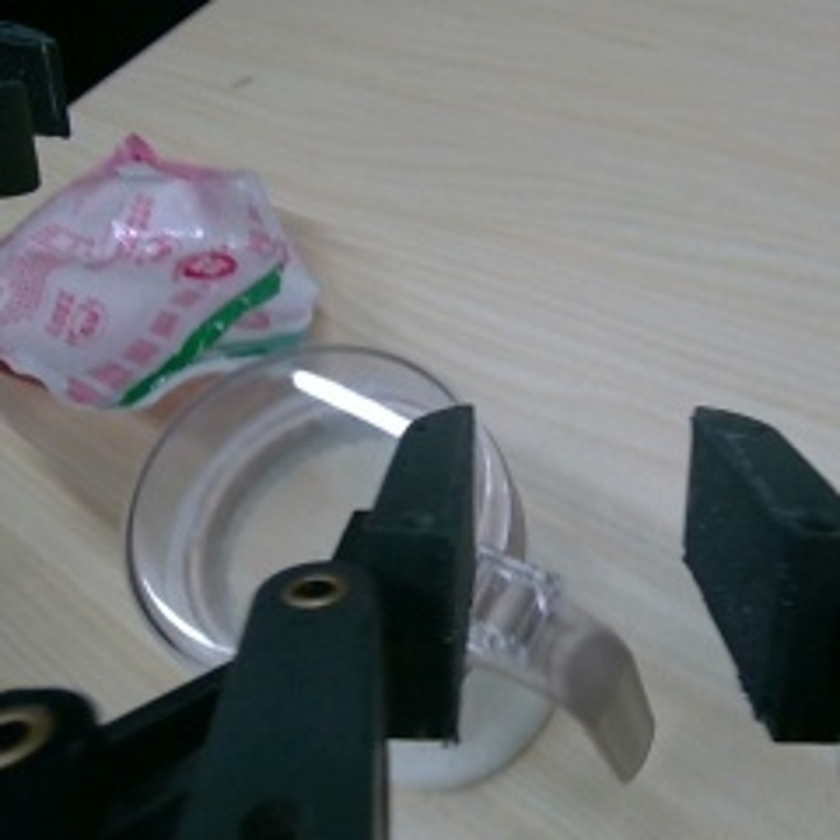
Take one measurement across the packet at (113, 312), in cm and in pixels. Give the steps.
Real size: about 11.5 cm
Endpoints: (25, 377), (268, 198)
Size in pixels = sqrt((268 - 25)^2 + (377 - 198)^2) = 302 px
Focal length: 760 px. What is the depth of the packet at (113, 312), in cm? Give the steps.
Depth = focal length * real size / size in pixels = 760 * 11.5 / 302 = 28.9 cm
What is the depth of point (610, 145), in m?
0.37
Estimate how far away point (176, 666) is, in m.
0.26
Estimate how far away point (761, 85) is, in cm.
37.6
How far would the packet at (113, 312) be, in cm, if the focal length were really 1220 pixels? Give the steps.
Depth = focal length * real size / size in pixels = 1220 * 11.5 / 302 = 46.5 cm
